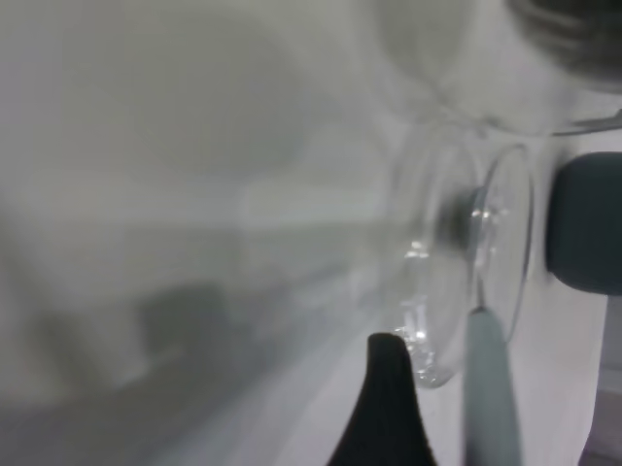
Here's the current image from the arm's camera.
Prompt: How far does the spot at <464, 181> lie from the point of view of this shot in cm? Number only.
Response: 24.3

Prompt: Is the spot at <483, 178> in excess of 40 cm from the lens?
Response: no

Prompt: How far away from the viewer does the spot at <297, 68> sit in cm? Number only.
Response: 13.6

